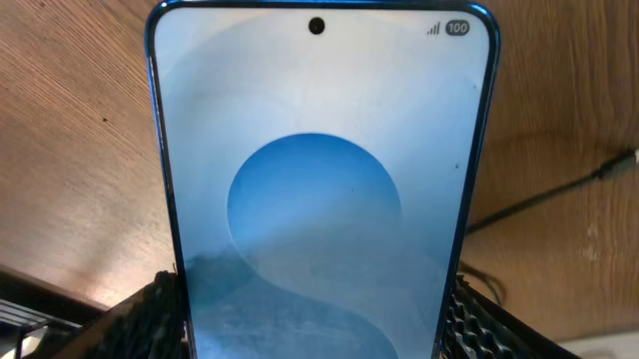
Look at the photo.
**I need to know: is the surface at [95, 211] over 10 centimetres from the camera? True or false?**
True

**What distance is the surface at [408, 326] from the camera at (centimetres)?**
9.1 centimetres

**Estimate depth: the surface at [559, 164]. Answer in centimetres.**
20.2 centimetres

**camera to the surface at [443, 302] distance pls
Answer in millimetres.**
87 millimetres

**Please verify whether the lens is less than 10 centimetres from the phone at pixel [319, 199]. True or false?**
True

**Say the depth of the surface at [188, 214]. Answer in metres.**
0.083 metres

